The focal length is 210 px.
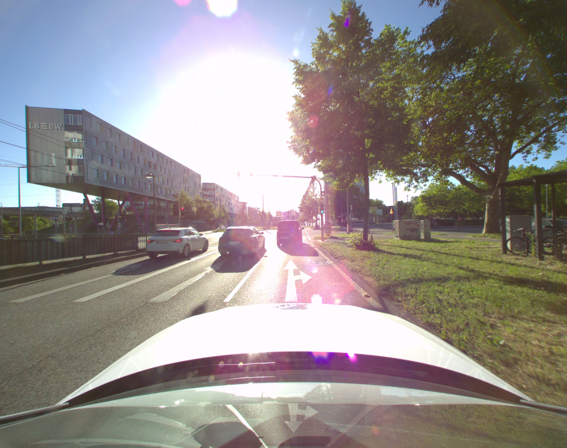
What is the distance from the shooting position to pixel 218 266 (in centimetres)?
786

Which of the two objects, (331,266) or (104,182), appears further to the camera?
(104,182)

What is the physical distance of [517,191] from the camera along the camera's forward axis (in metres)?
35.6

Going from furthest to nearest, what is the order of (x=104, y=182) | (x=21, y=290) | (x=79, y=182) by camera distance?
(x=104, y=182) > (x=79, y=182) > (x=21, y=290)

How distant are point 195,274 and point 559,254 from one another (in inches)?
444

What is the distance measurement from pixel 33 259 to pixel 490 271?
43.6 feet

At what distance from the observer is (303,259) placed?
8959 mm

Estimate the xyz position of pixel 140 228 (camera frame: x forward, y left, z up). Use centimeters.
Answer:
(6395, 4414, -162)

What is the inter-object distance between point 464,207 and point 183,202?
80.1m

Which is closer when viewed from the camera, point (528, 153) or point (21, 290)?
point (21, 290)

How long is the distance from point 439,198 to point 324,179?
56990mm

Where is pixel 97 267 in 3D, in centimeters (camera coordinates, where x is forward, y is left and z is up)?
(782, 701, -163)

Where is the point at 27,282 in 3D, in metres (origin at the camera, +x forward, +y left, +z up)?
(5.75, 7.04, -1.61)

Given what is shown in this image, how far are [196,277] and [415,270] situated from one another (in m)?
6.09

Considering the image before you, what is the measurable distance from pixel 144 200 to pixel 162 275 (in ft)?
239

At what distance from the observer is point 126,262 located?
29.1 ft

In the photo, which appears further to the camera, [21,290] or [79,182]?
[79,182]

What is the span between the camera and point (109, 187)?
173 feet

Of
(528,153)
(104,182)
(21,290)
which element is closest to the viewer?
(21,290)

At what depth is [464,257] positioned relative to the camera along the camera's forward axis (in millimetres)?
7515

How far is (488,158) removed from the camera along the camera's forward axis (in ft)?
54.7

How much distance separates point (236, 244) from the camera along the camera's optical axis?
9239 mm

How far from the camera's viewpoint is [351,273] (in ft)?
19.4
